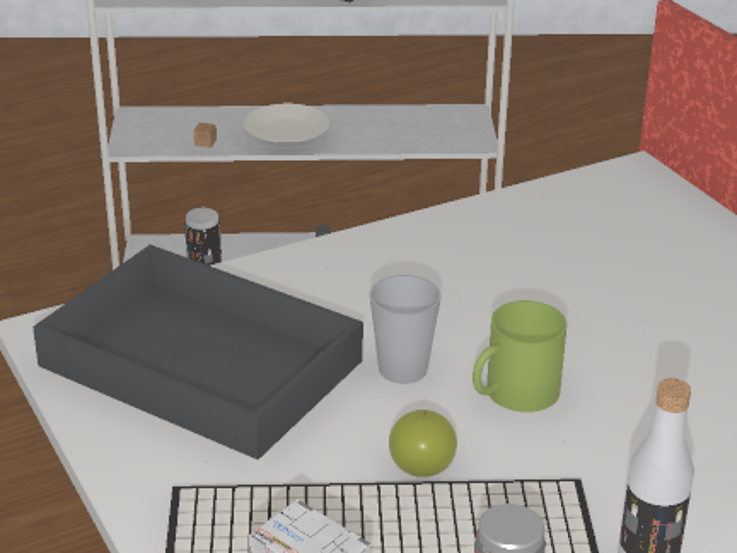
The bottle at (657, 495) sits 1.38 m from the camera.
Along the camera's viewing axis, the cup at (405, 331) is 1.68 m out.
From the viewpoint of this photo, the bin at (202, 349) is 1.78 m away.
